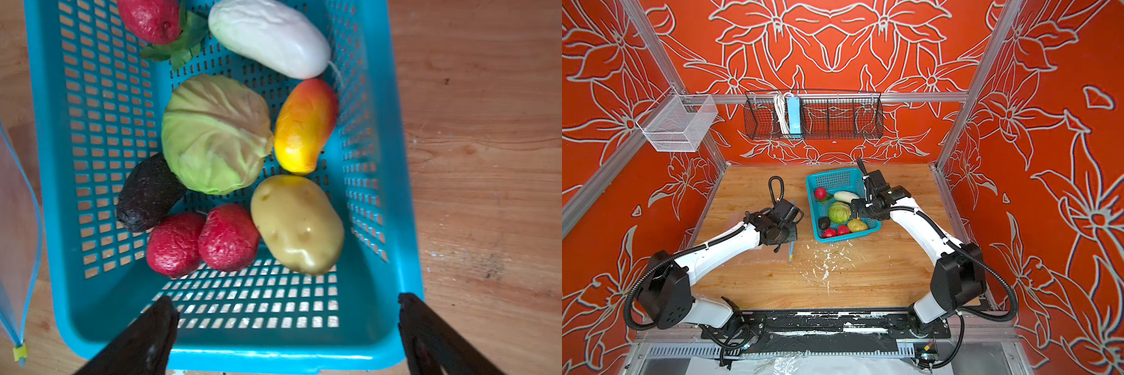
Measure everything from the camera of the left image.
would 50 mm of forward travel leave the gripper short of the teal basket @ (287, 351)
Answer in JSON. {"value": false}
